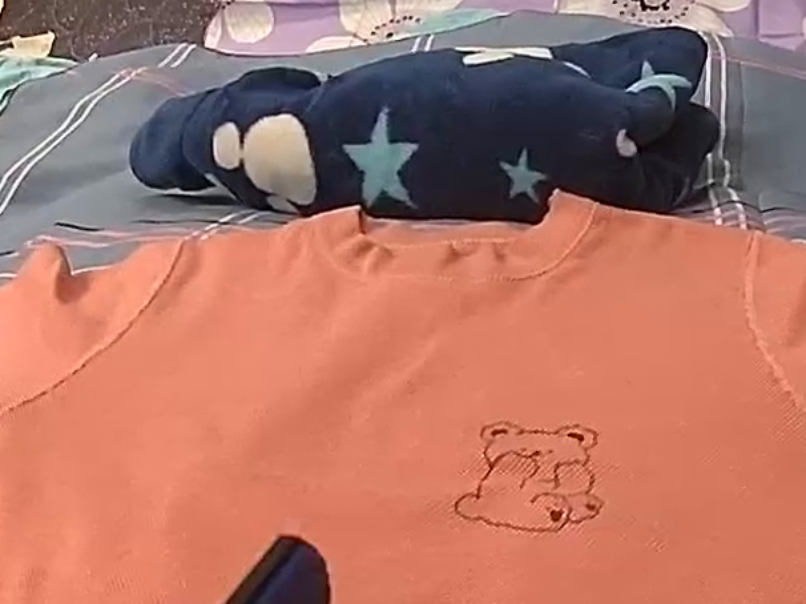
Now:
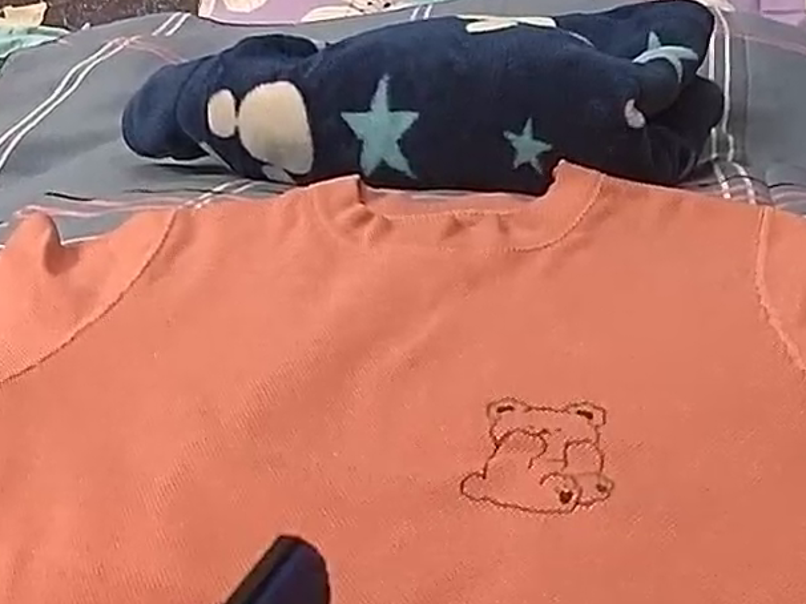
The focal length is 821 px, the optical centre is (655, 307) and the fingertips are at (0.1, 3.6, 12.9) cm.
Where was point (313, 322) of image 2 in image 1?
[314, 349]
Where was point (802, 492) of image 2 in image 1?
[784, 509]
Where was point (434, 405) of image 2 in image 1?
[430, 428]
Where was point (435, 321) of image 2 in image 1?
[432, 347]
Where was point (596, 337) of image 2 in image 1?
[588, 361]
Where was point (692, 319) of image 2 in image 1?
[681, 343]
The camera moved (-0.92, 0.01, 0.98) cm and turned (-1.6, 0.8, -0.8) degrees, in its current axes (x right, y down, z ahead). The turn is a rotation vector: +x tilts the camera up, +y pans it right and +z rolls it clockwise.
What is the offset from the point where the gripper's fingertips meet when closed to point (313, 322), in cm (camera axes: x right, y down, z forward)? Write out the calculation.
In image 1: (314, 349)
Lens distortion: large, but it mostly cancels out here
With the camera's turn undone = (314, 349) rotated by (1.6, -0.8, 0.8) degrees = (300, 321)
Shift in x = 300 - 313 = -13 px
Pixels from centre = 300 - 655 = -355 px
Depth = (focal length * move right - pixels from centre * move ahead) / shift = (821 * (-0.92) - (-355) * 0.98) / (-13) = (-755.32 - (-347.9)) / (-13) = -407.42 / (-13) = 31.3 cm
Right of the camera: about -13.9 cm
Down from the camera: about 0.6 cm
From the fingertips = (right, down, depth) - fingertips = (-13.9, 0.6, 31.3) - (0.1, 3.6, 12.9) = (-14.0, -3.0, 18.4) cm
Between the fingers? no
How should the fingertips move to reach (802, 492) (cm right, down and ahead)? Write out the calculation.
In image 1: (784, 509)
Lens distortion: small
With the camera's turn undone = (784, 509) rotated by (1.6, -0.8, 0.8) degrees = (769, 486)
Shift in x = 769 - 802 = -33 px
Pixels from centre = 769 - 655 = 114 px
Depth = (focal length * move right - pixels from centre * move ahead) / shift = (821 * (-0.92) - 114 * 0.98) / (-33) = (-755.32 - 111.72) / (-33) = -867.04 / (-33) = 26.3 cm
Right of the camera: about 4.9 cm
Down from the camera: about 6.1 cm
From the fingertips = (right, down, depth) - fingertips = (4.9, 6.1, 26.3) - (0.1, 3.6, 12.9) = (4.8, 2.5, 13.4) cm
Between the fingers? no
